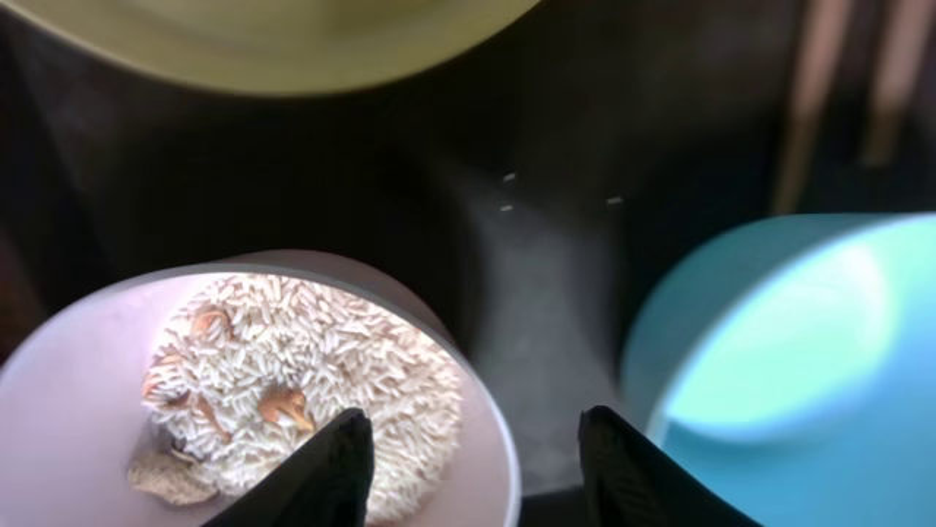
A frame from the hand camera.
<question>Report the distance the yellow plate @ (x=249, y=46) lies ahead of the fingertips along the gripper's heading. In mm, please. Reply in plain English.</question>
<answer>Something like 50 millimetres.</answer>
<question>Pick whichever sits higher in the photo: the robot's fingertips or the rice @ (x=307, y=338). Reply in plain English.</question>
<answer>In the photo, the rice @ (x=307, y=338) appears higher than the robot's fingertips.</answer>
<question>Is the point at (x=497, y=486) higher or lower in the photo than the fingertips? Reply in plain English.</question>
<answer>The point at (x=497, y=486) is lower in the photo.</answer>
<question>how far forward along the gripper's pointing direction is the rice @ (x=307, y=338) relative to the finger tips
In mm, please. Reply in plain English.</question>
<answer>42 millimetres along the approach axis.</answer>
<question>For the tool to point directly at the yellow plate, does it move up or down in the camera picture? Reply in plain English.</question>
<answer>Nudge it up.</answer>
